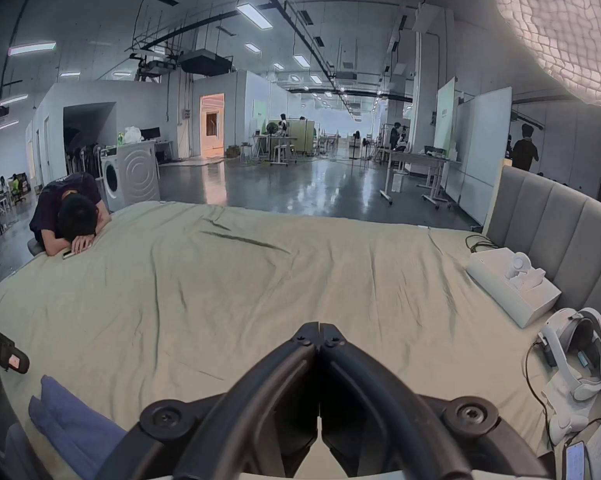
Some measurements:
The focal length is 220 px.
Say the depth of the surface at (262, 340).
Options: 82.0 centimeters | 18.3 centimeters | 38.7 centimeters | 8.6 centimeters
38.7 centimeters
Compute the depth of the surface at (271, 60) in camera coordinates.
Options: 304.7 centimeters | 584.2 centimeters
584.2 centimeters
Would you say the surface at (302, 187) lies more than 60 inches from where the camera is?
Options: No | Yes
Yes
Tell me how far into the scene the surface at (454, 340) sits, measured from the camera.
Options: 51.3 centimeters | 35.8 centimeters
35.8 centimeters
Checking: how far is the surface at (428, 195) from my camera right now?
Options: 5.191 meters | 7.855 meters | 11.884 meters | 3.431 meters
3.431 meters
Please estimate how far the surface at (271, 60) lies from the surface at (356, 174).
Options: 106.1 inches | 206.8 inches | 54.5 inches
206.8 inches
